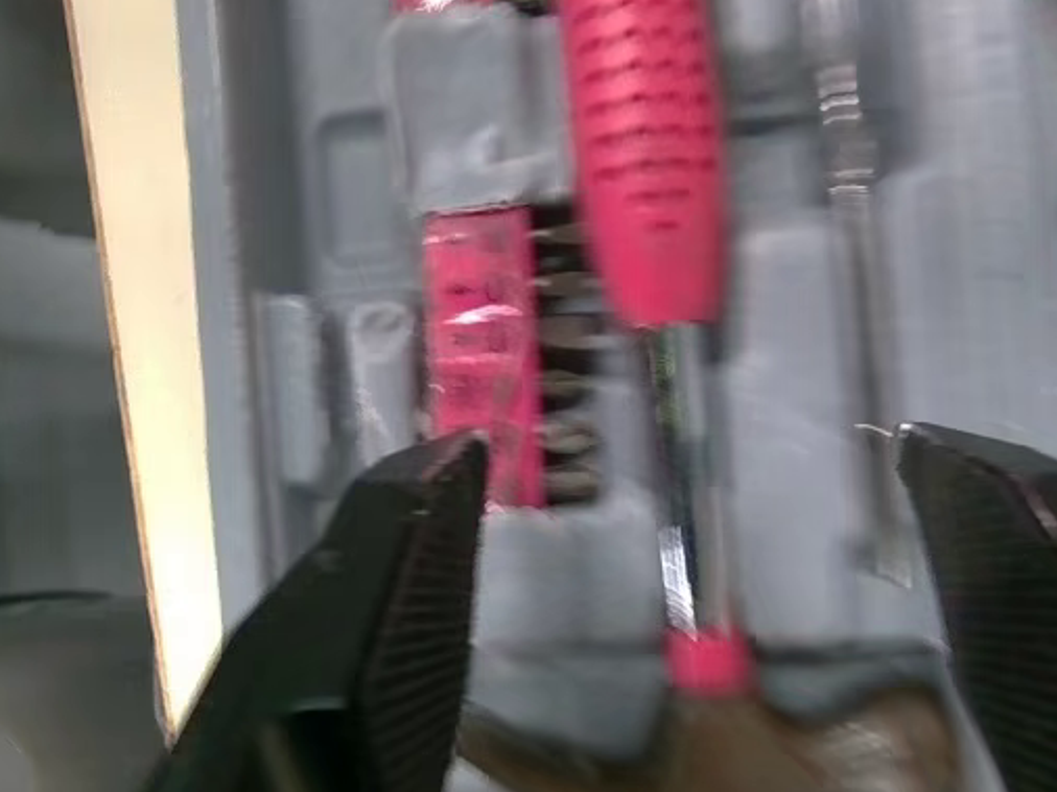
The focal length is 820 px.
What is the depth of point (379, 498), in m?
0.08
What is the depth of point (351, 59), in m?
0.14
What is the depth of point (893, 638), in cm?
12.4
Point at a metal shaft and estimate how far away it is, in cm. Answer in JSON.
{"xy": [694, 542], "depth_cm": 12.6}
